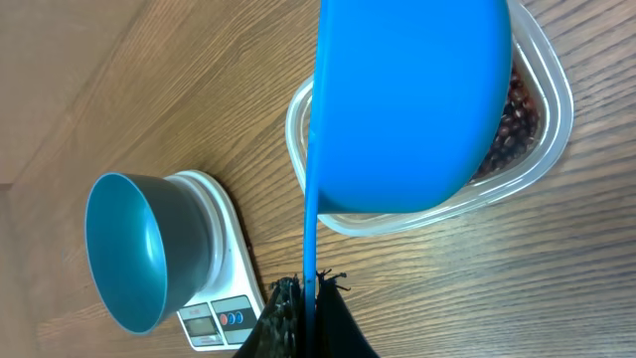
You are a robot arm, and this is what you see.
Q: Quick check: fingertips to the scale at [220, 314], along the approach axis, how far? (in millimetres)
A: Around 205 mm to go.
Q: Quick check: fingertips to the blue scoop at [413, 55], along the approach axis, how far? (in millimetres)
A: Around 9 mm to go.
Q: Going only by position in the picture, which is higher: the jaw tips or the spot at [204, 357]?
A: In the picture, the jaw tips appear higher than the spot at [204, 357].
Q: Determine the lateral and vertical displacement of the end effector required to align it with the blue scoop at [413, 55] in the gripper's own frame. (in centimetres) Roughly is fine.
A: The gripper should go 2 cm to the right and 7 cm up.
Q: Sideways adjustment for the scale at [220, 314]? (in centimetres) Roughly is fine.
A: From here, 11 cm to the left.
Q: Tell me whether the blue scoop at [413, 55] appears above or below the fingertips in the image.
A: The blue scoop at [413, 55] appears above the fingertips in the image.
